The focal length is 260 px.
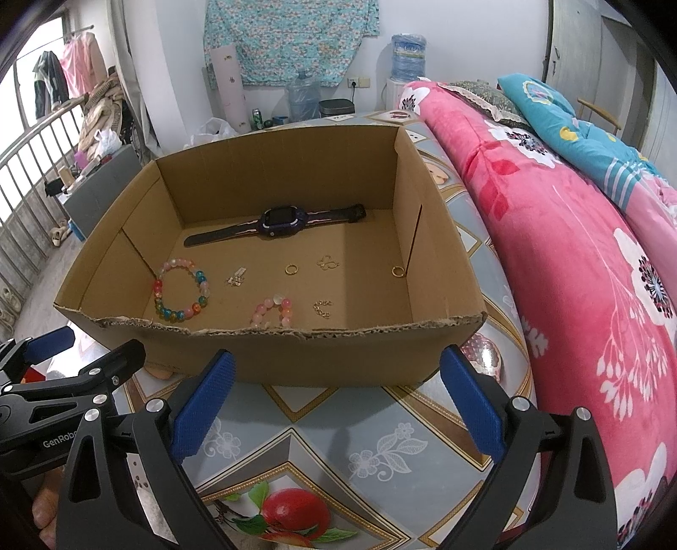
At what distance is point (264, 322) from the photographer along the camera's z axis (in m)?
0.229

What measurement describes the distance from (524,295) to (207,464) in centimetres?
37.1

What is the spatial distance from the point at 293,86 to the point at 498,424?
2072 millimetres

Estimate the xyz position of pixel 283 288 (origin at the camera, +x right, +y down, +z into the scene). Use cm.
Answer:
(-5.2, 0.9, 25.0)

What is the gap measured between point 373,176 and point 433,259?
0.156 m

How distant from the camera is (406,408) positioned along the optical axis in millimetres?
178

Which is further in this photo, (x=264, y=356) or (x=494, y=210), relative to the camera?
(x=494, y=210)

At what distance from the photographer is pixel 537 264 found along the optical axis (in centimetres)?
24.0

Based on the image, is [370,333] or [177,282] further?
[177,282]

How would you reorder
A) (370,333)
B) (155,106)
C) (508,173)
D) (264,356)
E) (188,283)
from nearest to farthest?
(370,333), (264,356), (188,283), (508,173), (155,106)

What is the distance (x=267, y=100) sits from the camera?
1.712 m

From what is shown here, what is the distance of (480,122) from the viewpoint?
1.492 ft

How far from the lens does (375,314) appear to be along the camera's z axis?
0.751 ft

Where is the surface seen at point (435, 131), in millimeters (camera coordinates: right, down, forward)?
(236, -353, 518)

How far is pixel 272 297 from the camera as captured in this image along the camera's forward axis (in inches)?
9.61

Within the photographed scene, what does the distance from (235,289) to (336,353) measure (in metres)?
0.168

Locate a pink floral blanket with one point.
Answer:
(593, 253)

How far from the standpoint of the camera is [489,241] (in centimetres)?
28.3
